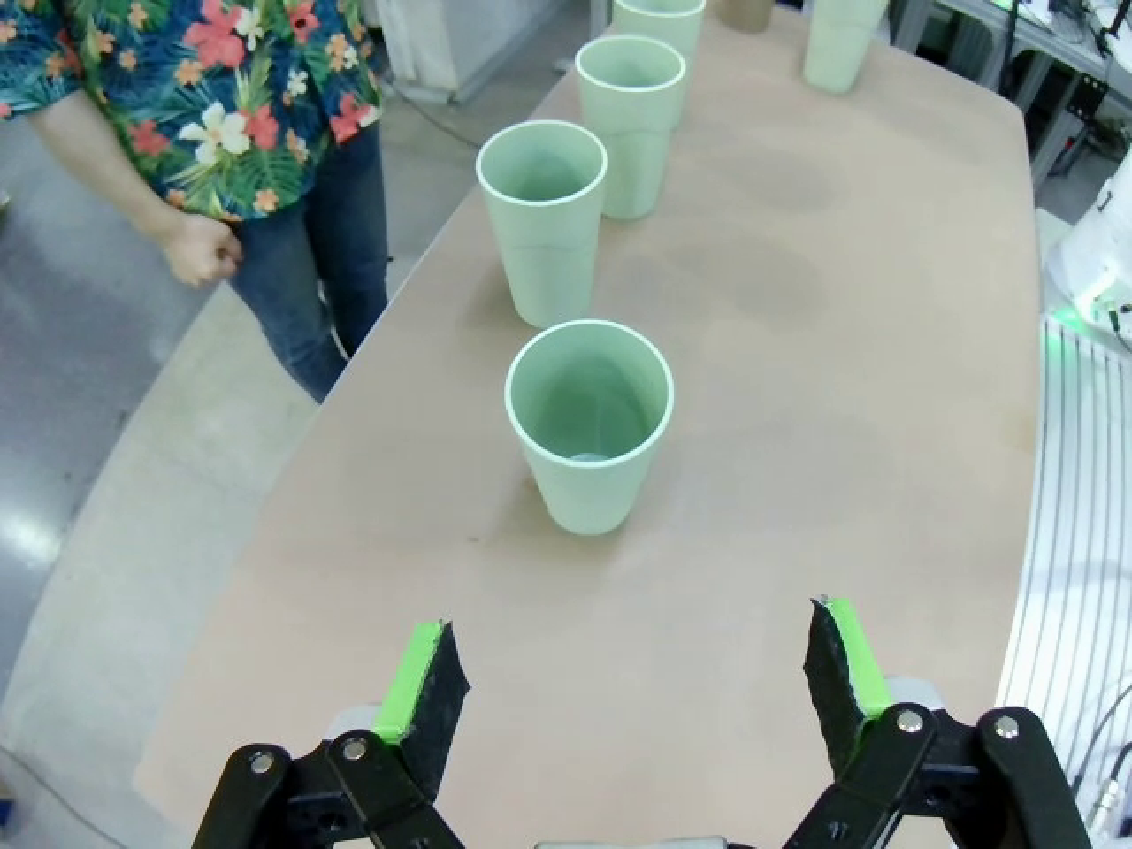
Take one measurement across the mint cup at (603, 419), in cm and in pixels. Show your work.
True size ≈ 8.5 cm
Opposite edges: (524, 454), (673, 389)
Size in pixels = √((673 - 524)² + (454 - 389)²) = 163 px
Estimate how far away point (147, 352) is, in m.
1.640
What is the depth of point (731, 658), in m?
0.424
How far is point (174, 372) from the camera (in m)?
1.607
